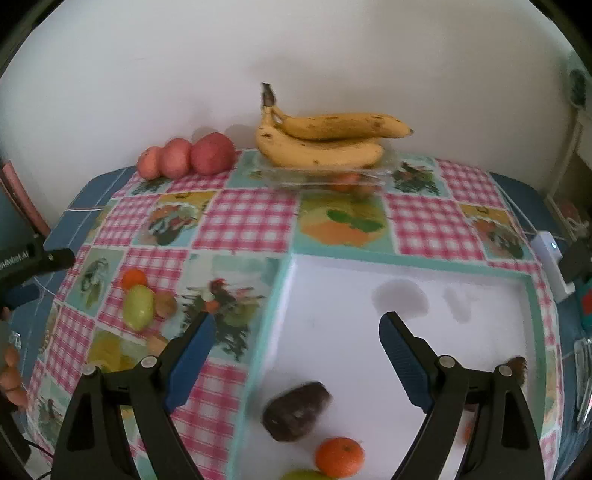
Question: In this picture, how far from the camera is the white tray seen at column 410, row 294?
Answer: 0.206 m

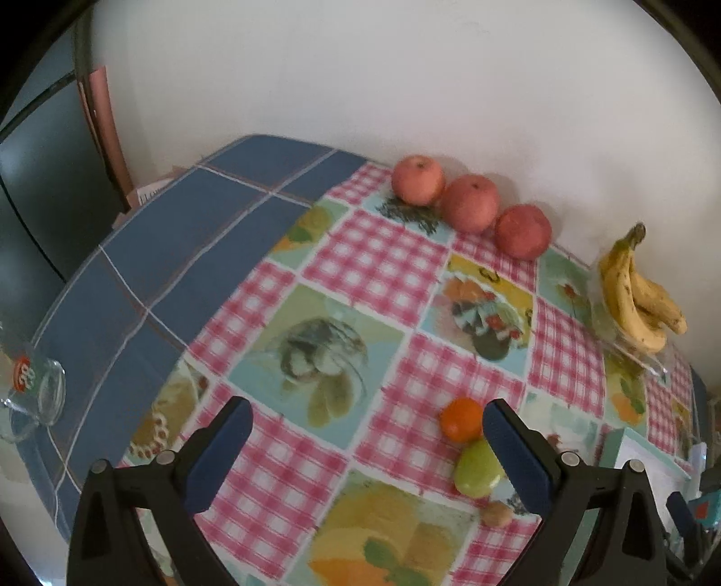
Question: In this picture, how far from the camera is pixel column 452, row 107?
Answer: 0.294 m

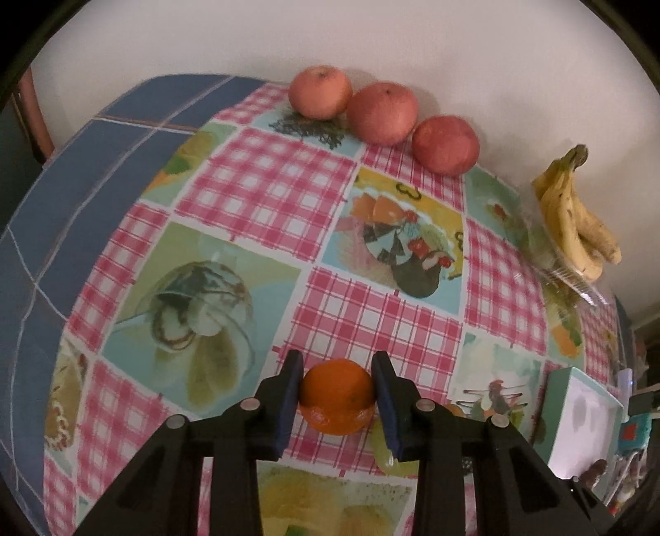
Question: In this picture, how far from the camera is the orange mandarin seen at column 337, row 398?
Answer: 0.092 m

